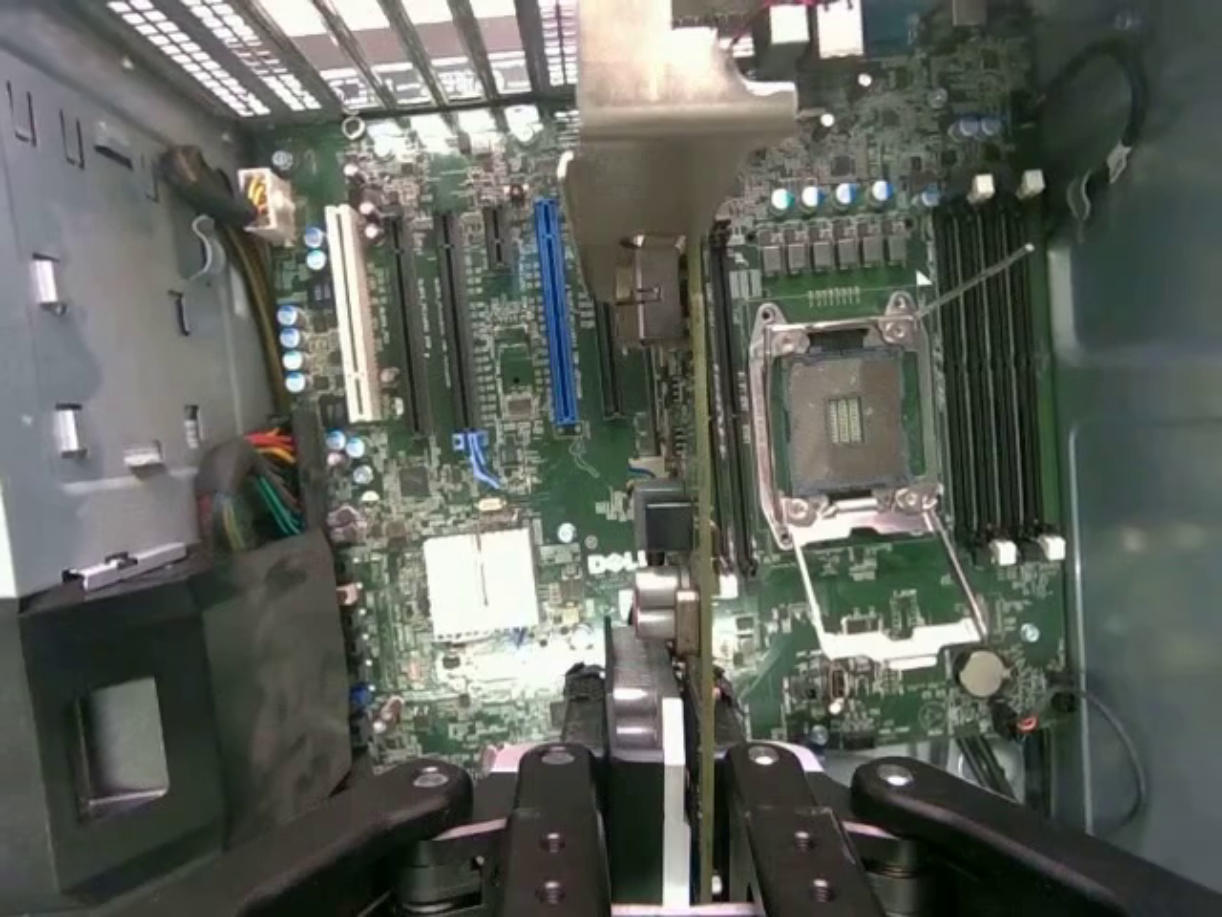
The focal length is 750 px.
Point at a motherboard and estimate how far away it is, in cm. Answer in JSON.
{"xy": [499, 428], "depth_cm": 31.5}
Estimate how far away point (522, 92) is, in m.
0.30
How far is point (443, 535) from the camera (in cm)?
31.7
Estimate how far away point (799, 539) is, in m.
0.31
